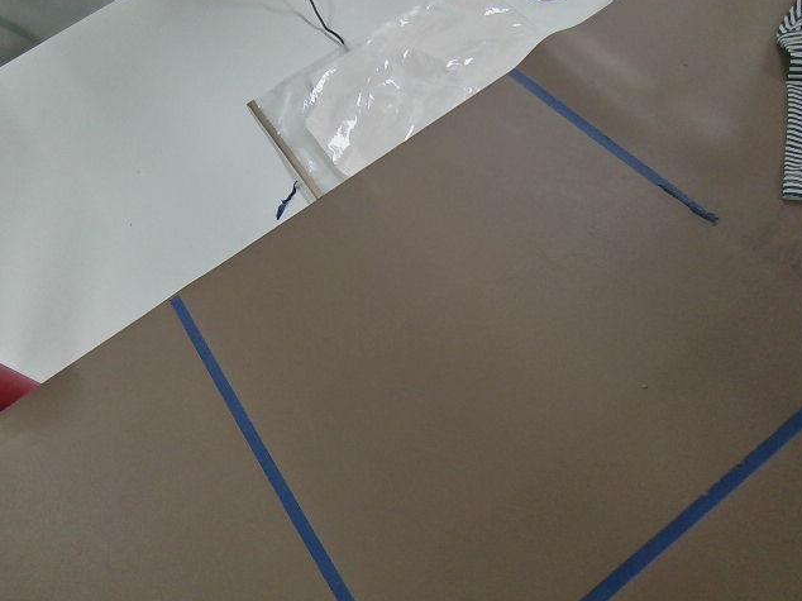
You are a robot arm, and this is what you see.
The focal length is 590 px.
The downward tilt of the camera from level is 60°.
